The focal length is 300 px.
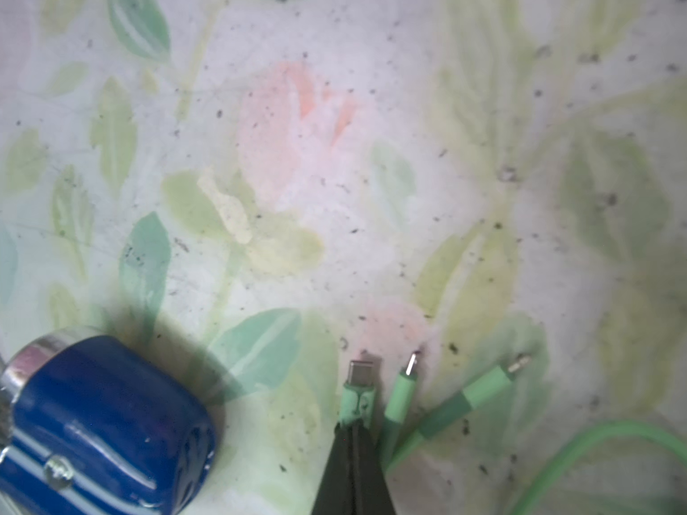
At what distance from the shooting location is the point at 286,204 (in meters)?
0.101

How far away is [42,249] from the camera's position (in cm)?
12.7

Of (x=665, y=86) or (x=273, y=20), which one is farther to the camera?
(x=273, y=20)

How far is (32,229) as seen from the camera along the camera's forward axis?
128 mm

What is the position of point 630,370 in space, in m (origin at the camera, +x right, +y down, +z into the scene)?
(0.079, 0.029, 0.079)

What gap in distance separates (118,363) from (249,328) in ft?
0.140

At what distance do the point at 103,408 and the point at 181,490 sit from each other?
0.110 feet

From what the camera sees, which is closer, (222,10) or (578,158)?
(578,158)

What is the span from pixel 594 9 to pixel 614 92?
21 mm

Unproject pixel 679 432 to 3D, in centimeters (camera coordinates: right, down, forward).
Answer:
(9.1, 4.4, 7.7)

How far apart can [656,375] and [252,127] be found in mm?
137

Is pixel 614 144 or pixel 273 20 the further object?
pixel 273 20

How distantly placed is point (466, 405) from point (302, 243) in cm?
7.0

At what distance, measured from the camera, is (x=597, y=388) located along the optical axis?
81 millimetres

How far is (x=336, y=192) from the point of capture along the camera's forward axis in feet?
0.317

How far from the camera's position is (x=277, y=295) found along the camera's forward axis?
103 millimetres

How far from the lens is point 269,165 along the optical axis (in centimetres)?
10.1

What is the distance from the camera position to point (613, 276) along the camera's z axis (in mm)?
80

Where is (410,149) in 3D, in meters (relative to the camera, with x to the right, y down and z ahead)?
(0.020, -0.030, 0.091)

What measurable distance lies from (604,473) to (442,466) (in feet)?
0.147

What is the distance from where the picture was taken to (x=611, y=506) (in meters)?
0.081
